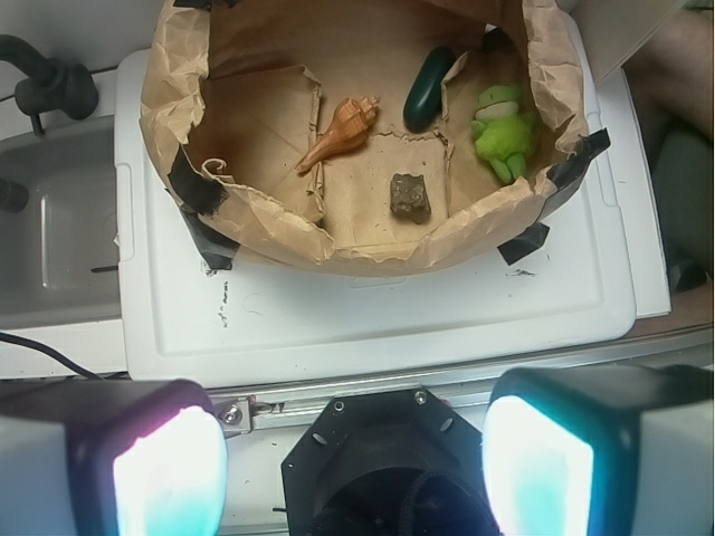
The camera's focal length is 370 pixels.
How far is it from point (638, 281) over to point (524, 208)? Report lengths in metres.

~0.196 metres

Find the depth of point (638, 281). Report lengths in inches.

Roughly 11.4 inches from the viewpoint.

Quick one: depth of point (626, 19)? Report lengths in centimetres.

About 24.5 centimetres from the camera.

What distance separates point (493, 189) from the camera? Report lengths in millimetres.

Its depth is about 291 millimetres.

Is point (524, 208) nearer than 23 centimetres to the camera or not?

yes

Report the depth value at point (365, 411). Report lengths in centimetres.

That's 26.2 centimetres.

